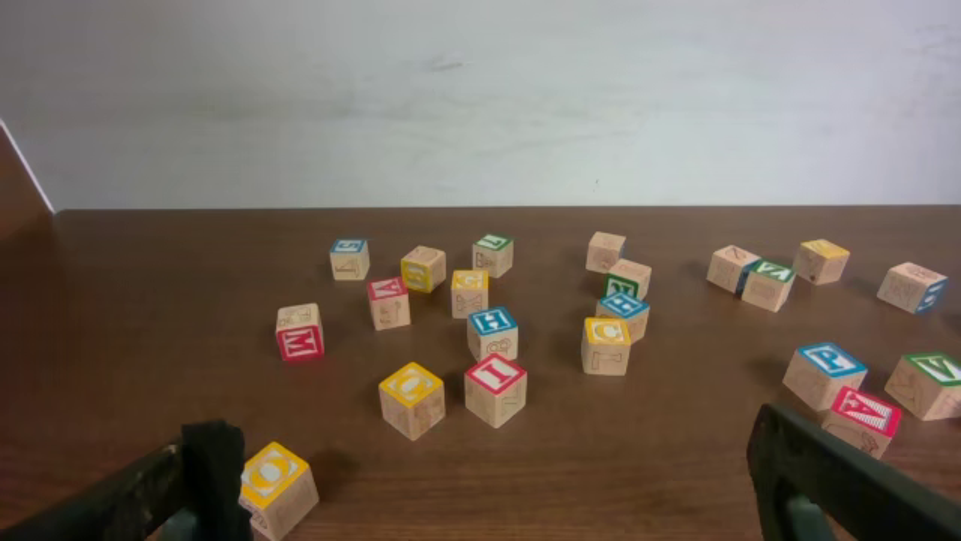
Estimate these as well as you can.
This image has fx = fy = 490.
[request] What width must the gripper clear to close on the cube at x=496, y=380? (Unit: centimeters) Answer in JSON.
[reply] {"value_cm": 4.2}
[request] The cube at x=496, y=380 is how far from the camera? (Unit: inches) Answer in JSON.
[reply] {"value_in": 12.3}
